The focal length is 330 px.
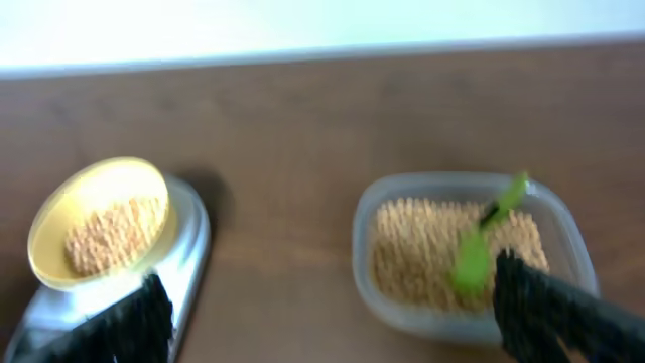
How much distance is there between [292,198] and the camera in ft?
1.203

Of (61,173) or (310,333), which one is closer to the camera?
(310,333)

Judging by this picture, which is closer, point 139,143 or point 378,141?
point 378,141

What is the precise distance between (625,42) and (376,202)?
18.44 inches

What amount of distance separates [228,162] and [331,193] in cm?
13.9

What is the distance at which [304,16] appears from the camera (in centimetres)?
46.9

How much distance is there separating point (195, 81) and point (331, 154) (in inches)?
10.89

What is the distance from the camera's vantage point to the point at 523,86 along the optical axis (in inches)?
16.78

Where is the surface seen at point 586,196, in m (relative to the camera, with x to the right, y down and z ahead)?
(0.267, 0.016, 0.324)

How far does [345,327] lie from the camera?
0.281 metres

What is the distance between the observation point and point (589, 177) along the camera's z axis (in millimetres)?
336

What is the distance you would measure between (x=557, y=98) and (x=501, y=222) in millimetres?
246

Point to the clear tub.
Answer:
(365, 264)

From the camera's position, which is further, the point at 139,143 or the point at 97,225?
the point at 139,143

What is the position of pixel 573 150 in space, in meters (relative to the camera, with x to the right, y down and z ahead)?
(0.281, -0.032, 0.358)

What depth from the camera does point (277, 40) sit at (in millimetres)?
506

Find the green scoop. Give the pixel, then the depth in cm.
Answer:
(474, 256), 25.2 cm

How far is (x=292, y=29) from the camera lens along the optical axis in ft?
1.597

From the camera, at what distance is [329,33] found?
0.486 metres
